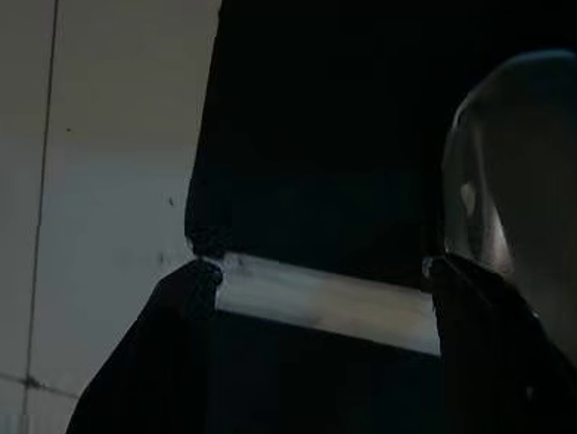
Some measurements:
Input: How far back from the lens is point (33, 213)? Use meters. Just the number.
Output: 0.729
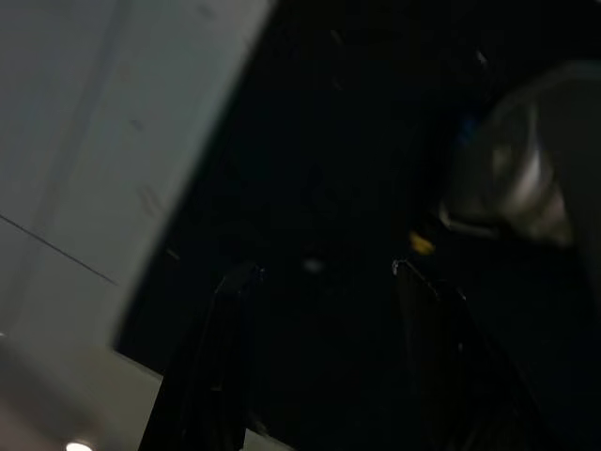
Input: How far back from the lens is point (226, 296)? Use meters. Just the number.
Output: 0.085
